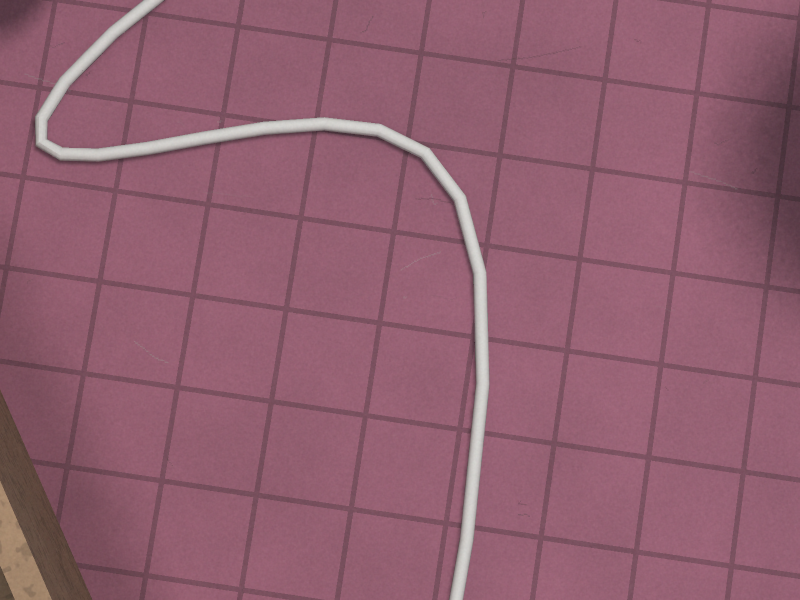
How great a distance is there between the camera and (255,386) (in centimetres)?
62.4

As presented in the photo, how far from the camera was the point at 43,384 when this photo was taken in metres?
0.624

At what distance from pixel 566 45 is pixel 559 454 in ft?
0.315

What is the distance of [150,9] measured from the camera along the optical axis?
2.098ft

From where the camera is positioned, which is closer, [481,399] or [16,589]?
[16,589]

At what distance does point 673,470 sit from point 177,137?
0.447 ft

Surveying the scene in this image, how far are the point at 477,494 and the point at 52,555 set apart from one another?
0.111 meters

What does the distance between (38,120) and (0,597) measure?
0.109 metres

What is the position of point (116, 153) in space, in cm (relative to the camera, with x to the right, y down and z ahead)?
(-6.5, -3.4, 63.2)

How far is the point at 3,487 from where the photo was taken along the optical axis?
1.639 feet

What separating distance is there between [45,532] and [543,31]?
0.567 feet

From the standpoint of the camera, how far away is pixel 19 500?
52.6cm

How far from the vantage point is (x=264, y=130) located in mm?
633

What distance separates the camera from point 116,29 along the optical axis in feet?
2.092

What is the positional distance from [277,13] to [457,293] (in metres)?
0.078

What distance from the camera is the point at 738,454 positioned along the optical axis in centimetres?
62.2

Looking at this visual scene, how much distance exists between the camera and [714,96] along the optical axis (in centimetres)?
63.9

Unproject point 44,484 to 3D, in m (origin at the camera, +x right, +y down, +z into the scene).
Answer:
(-0.080, 0.041, 0.619)

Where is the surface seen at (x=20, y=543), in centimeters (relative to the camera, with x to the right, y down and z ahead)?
(-6.8, 4.4, 49.7)
